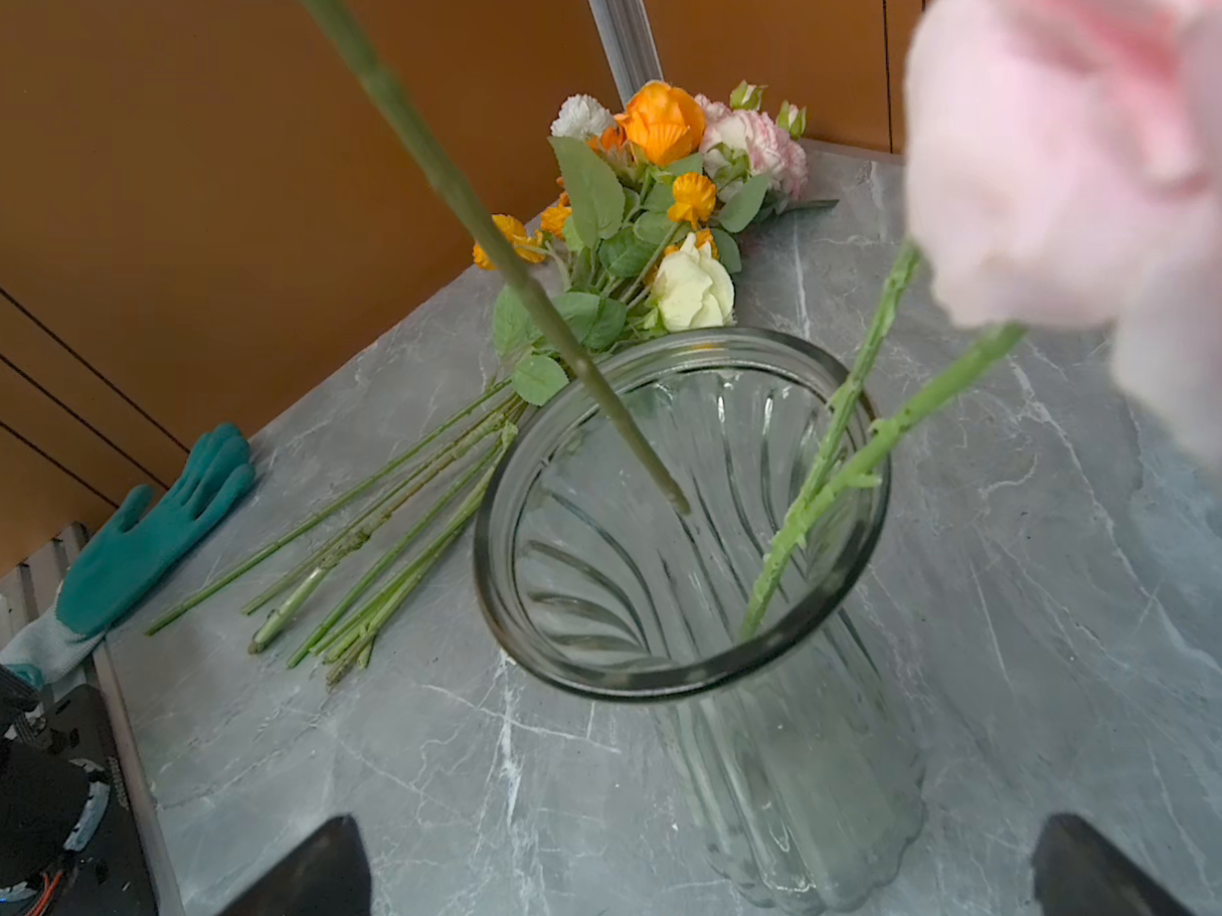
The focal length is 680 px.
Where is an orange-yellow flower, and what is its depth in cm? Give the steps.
Location: (659, 123)
Endpoints: (639, 149), (690, 95)
Size in pixels = √((690 - 639)² + (149 - 95)²) = 74 px
Physical size ≈ 5.6 cm
Distance from the camera = focal length · physical size / size in pixels = 680 · 5.6 / 74 = 51.5 cm
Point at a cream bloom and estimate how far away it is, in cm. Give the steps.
Location: (693, 291)
Endpoints: (653, 295), (727, 274)
Size in pixels = √((727 - 653)² + (295 - 274)²) = 77 px
Physical size ≈ 5.6 cm
Distance from the camera = focal length · physical size / size in pixels = 680 · 5.6 / 77 = 49.5 cm
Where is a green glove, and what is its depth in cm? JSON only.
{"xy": [123, 563], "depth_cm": 54.0}
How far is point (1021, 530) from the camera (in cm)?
36.7
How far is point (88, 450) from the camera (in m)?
0.607
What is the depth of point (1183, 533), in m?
0.343
